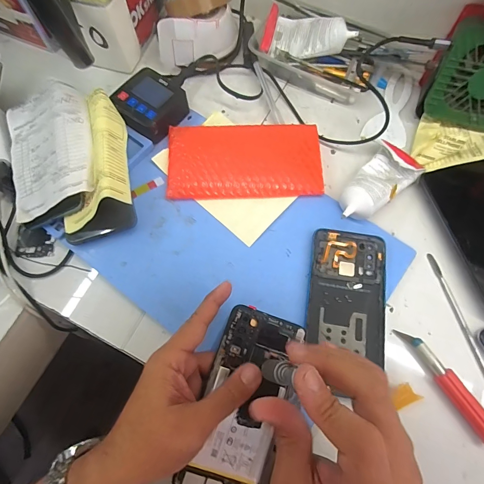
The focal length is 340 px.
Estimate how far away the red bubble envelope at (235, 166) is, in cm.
39.1
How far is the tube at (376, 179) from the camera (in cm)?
37.4
